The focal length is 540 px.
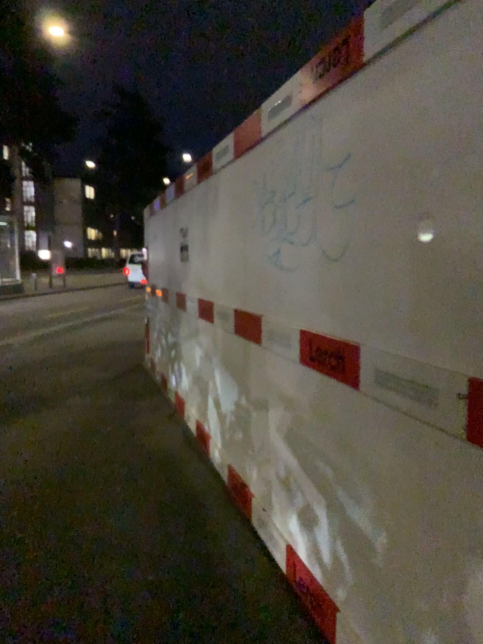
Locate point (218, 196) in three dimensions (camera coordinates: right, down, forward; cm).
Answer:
(-14, -77, 351)

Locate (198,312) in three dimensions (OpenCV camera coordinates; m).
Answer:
(-0.32, -0.02, 4.13)

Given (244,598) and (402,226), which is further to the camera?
(244,598)

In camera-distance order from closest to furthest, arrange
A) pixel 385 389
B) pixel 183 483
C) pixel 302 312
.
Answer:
pixel 385 389, pixel 302 312, pixel 183 483

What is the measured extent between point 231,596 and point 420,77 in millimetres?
2057

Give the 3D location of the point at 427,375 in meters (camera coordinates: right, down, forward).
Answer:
(0.47, 0.15, 1.37)

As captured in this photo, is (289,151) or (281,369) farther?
(281,369)

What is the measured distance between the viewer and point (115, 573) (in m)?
2.42

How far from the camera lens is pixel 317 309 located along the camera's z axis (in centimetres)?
209

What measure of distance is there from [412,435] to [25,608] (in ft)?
5.75

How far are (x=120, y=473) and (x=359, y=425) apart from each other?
224 centimetres

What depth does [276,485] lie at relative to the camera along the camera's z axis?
257 centimetres

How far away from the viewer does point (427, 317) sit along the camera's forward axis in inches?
54.5

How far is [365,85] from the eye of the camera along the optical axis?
65.1 inches

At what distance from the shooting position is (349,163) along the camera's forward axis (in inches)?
69.5

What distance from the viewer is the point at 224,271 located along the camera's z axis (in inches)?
135

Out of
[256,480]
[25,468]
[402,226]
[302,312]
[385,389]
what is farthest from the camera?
[25,468]

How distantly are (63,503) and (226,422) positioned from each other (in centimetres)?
108

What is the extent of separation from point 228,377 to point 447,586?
84.6 inches

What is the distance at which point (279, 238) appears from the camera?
2.45 meters

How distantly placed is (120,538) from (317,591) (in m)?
1.10

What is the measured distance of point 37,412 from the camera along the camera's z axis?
498 centimetres

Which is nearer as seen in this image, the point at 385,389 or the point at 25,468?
the point at 385,389
